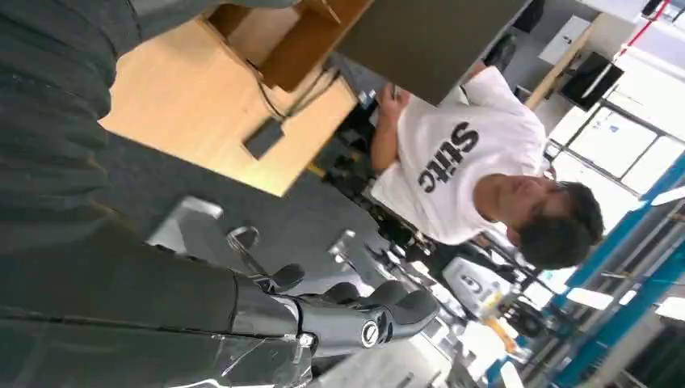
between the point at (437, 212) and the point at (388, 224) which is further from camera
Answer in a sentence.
That would be the point at (388, 224).
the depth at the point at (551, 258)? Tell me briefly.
86.4 cm or so.
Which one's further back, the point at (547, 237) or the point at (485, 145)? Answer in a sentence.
The point at (485, 145) is further.
